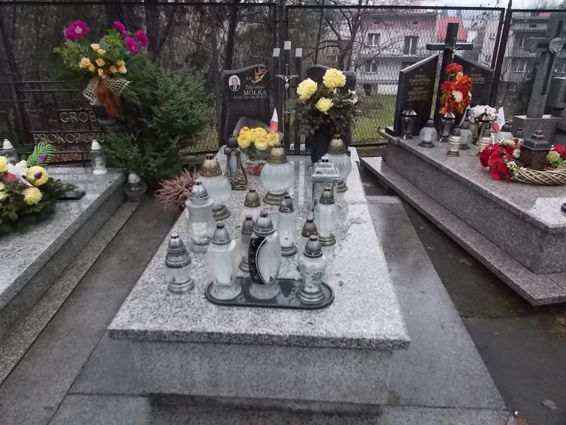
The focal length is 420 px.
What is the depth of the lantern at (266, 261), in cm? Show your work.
Opposite edges: (264, 210), (264, 299)
True size: about 33.1 cm
Apparent size = 299 - 210 = 89 px
Distance = focal length * true size / apparent size = 420 * 33.1 / 89 = 156.2 cm
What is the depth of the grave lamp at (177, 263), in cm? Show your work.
Opposite edges: (174, 233), (181, 293)
True size: about 22.1 cm
Apparent size = sqrt((181 - 174)^2 + (293 - 233)^2) = 60 px
Distance = focal length * true size / apparent size = 420 * 22.1 / 60 = 154.7 cm
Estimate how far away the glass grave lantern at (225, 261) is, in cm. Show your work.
Opposite edges: (219, 222), (226, 300)
True size: about 30.1 cm
Apparent size = sqrt((226 - 219)^2 + (300 - 222)^2) = 78 px
Distance = focal length * true size / apparent size = 420 * 30.1 / 78 = 162.1 cm
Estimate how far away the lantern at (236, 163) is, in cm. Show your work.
Opposite edges: (230, 135), (243, 190)
True size: about 35.5 cm
Apparent size = sqrt((243 - 230)^2 + (190 - 135)^2) = 57 px
Distance = focal length * true size / apparent size = 420 * 35.5 / 57 = 261.6 cm
